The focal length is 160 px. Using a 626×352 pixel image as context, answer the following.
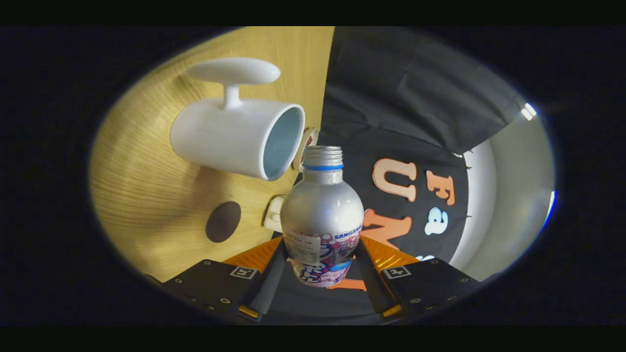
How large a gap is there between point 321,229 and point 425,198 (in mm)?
990

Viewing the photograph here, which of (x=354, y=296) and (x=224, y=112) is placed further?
(x=354, y=296)

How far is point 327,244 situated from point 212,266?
79 mm

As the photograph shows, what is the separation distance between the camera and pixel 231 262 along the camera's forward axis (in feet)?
0.284

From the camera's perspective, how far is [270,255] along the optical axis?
0.106 meters

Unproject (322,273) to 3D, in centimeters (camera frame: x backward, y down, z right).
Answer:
(-11.5, 8.8, 0.4)

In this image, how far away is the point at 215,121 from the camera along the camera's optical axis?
2.93 inches

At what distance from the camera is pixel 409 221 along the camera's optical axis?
2.627 ft

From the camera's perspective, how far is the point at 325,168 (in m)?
0.103

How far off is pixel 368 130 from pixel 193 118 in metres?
0.980

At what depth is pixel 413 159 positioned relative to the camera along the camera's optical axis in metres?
0.895

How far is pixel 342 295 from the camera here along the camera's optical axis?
667 mm

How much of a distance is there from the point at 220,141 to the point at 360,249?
14.0 cm

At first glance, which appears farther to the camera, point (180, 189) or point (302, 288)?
point (302, 288)

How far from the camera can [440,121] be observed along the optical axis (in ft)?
2.311

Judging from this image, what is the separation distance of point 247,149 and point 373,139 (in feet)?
3.107

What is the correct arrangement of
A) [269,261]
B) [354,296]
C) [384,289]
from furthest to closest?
[354,296]
[269,261]
[384,289]

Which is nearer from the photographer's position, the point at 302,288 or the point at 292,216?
the point at 292,216

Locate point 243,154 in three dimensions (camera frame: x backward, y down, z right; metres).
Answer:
(-0.083, -0.018, -0.042)

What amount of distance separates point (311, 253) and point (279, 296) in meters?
0.928

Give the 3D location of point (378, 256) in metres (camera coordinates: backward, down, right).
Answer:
(-0.099, 0.062, 0.044)

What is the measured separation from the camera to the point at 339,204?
102 millimetres

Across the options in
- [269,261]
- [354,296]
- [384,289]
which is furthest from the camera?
[354,296]
